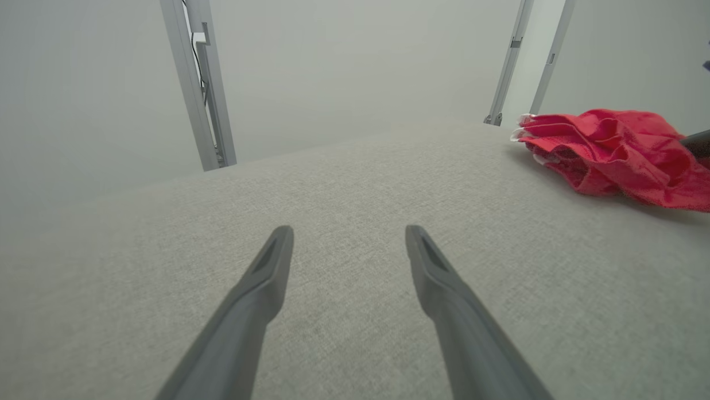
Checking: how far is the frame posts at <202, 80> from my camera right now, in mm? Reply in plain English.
The frame posts at <202, 80> lies at roughly 486 mm from the camera.
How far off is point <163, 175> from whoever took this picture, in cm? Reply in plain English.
In this image, the depth of point <163, 175> is roughly 50.7 cm.
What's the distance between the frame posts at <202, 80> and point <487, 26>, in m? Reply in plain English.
distance from the frame posts at <202, 80> to point <487, 26> is roughly 0.832 m
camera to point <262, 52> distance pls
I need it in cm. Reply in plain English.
Measured from the camera, point <262, 52> is 52.1 cm away.
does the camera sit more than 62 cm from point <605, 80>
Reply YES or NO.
YES
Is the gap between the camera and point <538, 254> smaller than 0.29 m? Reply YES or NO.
YES
